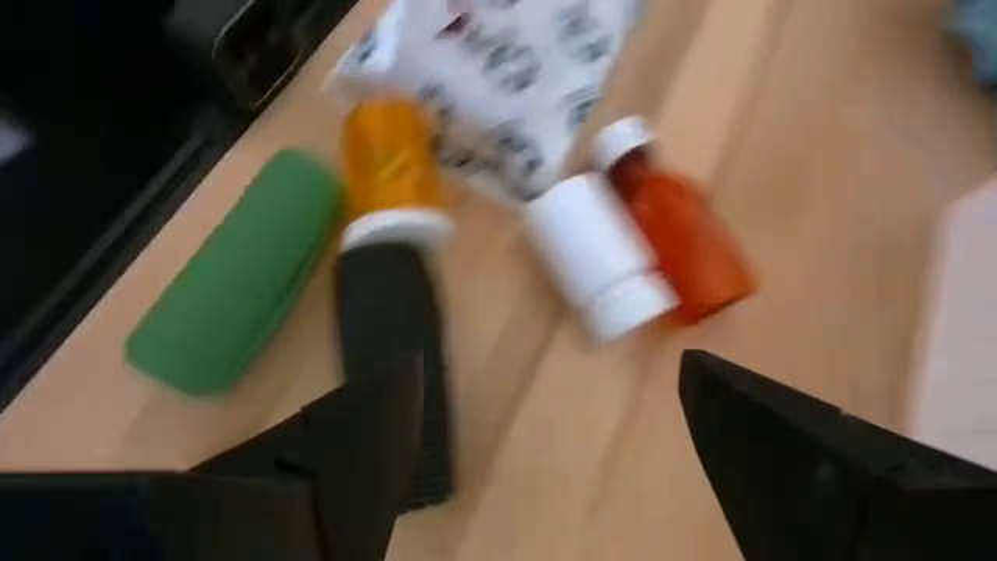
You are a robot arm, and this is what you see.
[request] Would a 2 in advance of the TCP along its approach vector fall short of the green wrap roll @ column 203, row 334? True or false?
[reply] true
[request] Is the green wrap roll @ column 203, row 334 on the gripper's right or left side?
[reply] Left.
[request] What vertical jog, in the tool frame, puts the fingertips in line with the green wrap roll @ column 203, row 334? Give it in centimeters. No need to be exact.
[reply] Move 3 cm down.
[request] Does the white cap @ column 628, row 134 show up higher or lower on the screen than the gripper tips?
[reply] In the frame, the white cap @ column 628, row 134 appears higher than the gripper tips.
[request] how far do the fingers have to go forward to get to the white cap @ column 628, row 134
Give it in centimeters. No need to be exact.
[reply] I'd say 16 cm.
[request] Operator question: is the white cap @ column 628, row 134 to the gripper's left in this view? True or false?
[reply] false
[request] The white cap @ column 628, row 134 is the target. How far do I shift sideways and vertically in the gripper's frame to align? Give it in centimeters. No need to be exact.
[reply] It's 5 cm right and 4 cm up.
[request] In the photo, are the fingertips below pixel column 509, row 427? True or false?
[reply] False.
